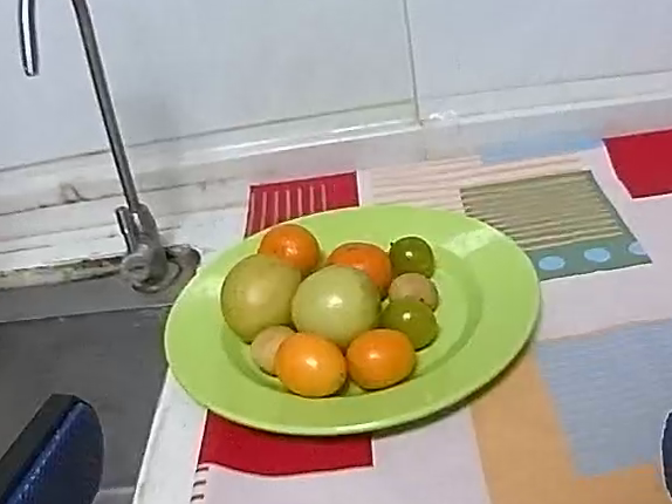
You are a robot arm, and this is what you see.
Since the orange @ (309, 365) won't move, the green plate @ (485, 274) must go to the left in the image to meet it.
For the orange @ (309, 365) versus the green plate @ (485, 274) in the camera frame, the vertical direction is down.
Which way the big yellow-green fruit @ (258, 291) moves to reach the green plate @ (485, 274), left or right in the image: right.
